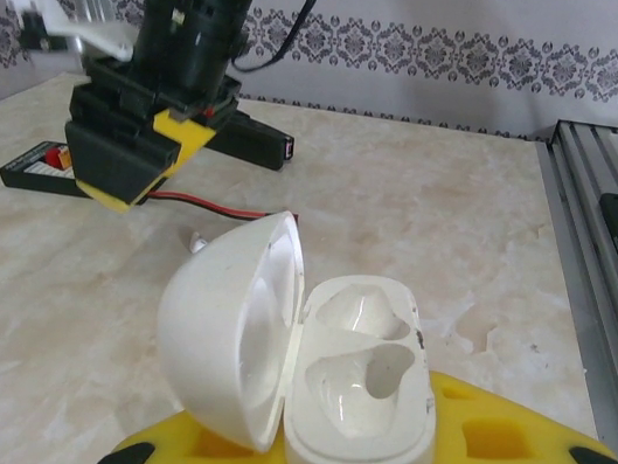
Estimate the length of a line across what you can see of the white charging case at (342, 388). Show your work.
Real size ~ 4.2 cm
Endpoints: (190, 259), (430, 462)
Apparent size = sqrt((430 - 190)**2 + (462 - 259)**2) = 314 px
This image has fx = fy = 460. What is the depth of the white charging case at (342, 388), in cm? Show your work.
Depth = focal length * real size / apparent size = 460 * 4.2 / 314 = 6.2 cm
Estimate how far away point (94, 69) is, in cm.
26.1
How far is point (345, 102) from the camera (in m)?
0.725
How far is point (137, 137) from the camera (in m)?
0.269
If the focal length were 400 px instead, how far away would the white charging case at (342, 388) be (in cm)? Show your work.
Depth = focal length * real size / apparent size = 400 * 4.2 / 314 = 5.4 cm
